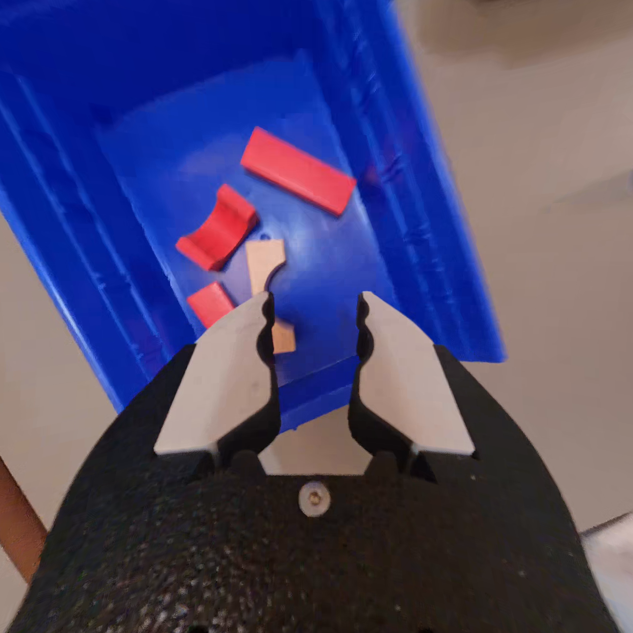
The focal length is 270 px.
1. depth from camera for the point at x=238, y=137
Measured from the camera, the point at x=238, y=137 is 223 millimetres away.
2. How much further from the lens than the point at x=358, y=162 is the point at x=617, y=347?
Taking the point at x=358, y=162 as the reference, the point at x=617, y=347 is farther away by 69 millimetres.
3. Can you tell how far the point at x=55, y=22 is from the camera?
From the look of it, the point at x=55, y=22 is 146 millimetres from the camera.
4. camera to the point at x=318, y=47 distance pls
From the viewpoint of this photo, the point at x=318, y=47 is 196 millimetres away.
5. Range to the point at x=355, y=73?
The point at x=355, y=73 has a depth from the camera of 172 millimetres.
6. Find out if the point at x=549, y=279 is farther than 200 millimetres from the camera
yes
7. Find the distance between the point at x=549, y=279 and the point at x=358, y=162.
The direct distance between the point at x=549, y=279 and the point at x=358, y=162 works out to 224 millimetres.
